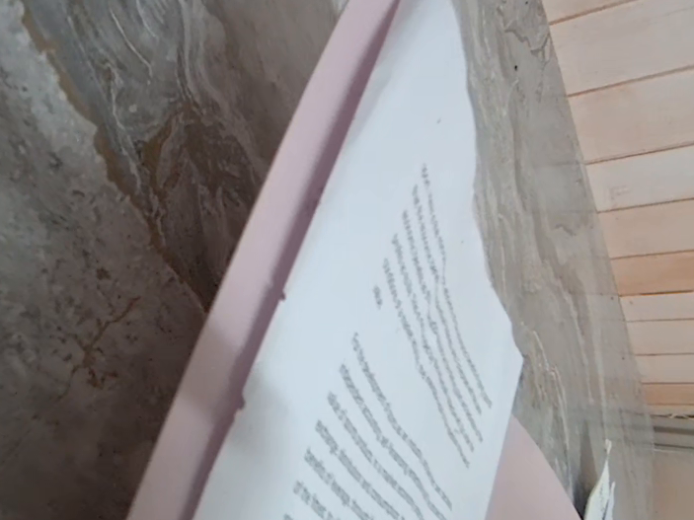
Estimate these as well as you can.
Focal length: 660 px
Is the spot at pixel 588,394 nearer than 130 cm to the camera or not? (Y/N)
Y
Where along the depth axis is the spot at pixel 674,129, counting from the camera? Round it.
about 60 cm
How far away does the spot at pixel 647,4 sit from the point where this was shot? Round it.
about 51 cm
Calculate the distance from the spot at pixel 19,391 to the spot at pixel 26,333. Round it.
about 1 cm
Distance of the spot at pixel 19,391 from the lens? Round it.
about 11 cm
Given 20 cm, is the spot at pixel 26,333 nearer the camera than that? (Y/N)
Y
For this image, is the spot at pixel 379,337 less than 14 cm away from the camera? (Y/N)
N
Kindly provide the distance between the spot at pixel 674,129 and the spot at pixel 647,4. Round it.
about 12 cm
